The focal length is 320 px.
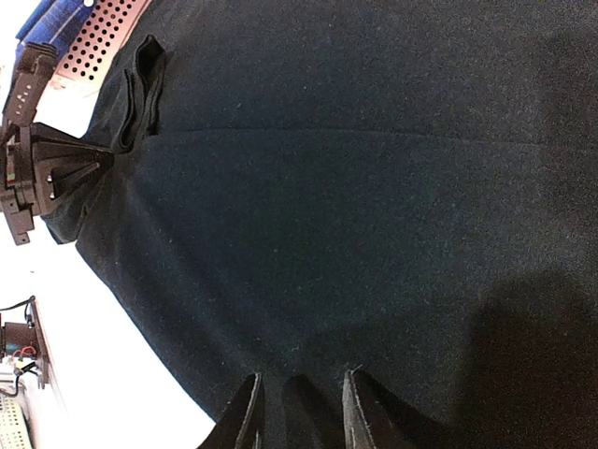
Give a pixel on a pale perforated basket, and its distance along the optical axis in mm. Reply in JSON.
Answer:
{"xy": [103, 34], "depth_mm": 373}

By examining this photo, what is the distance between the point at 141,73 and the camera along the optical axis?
0.24 m

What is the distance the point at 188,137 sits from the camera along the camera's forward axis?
0.18m

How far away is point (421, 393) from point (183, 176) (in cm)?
15.8

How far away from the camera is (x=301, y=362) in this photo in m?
0.10

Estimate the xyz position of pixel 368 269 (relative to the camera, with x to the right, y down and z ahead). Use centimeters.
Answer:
(2.2, 1.5, 9.9)

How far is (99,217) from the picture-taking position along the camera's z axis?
0.789 ft

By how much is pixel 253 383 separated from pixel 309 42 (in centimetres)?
14.7

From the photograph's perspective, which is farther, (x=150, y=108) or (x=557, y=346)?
(x=150, y=108)

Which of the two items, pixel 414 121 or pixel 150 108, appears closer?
pixel 414 121

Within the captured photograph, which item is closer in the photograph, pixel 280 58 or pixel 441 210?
pixel 441 210

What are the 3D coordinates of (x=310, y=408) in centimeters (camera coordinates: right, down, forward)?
(0.3, 6.4, 9.8)

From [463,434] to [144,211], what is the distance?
203 mm

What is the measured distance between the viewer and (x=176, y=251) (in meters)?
0.16

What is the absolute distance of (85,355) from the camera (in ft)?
0.80

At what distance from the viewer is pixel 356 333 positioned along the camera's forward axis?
9.6 cm

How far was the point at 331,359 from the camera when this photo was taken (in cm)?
9.8

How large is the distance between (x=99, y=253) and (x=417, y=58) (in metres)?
0.26
